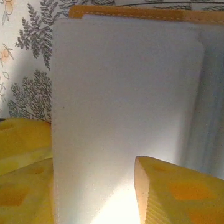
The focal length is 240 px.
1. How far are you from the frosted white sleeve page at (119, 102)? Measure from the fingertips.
3.2 centimeters
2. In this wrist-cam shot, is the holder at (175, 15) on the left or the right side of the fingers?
Right
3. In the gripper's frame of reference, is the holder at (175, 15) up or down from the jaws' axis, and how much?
Up: 5.3 centimeters
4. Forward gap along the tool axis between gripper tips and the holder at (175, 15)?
3.1 centimeters
